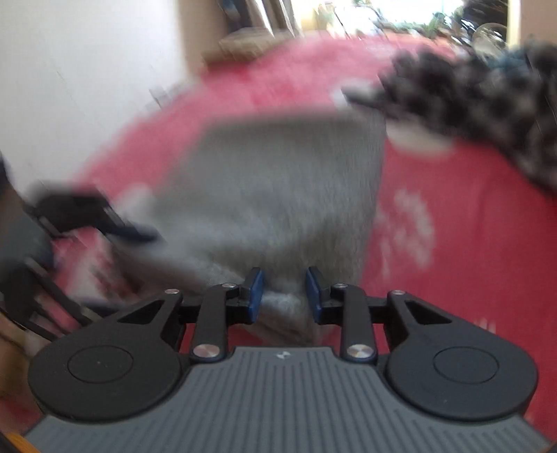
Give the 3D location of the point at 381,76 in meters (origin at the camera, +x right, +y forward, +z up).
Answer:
(0.203, 0.458, 0.290)

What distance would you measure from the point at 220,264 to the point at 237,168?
0.325 feet

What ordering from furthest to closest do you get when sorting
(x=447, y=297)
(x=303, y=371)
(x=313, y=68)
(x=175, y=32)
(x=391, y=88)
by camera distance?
(x=175, y=32) > (x=313, y=68) > (x=391, y=88) > (x=447, y=297) > (x=303, y=371)

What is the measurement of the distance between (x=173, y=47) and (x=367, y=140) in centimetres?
147.1

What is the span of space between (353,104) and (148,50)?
4.190 ft

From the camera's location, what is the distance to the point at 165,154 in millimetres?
421

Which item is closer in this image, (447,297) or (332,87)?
(447,297)

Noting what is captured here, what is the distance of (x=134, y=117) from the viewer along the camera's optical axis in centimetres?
113.7

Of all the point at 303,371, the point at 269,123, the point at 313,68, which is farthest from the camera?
the point at 313,68

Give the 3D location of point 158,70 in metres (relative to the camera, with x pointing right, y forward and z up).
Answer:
(-0.684, 1.144, 0.799)

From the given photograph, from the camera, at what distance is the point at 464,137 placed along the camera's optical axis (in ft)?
0.892

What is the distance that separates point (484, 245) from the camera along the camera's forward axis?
7.22 inches

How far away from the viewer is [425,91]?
31.2 centimetres

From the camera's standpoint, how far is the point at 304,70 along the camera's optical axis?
56.4 cm

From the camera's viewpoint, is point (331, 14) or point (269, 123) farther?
point (331, 14)

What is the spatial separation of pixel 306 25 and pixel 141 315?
6.389ft

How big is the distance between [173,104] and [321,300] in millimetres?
698

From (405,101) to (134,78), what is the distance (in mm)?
1313

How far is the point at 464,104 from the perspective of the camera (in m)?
0.280

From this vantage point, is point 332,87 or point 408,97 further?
point 332,87

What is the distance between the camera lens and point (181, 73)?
1.271 m

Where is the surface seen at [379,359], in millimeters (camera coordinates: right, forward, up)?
(25, 57, -37)

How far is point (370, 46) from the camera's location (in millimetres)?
618
